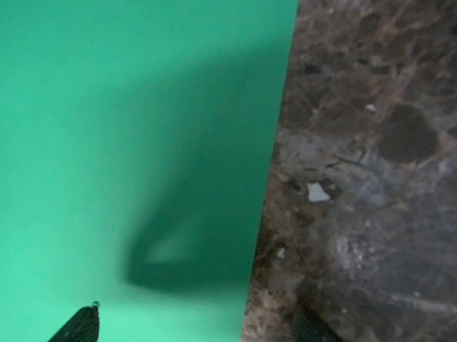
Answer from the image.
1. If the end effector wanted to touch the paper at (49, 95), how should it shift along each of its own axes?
5.2 centimeters left / 6.9 centimeters up / 3.1 centimeters forward.
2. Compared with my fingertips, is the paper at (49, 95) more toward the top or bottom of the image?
Top.
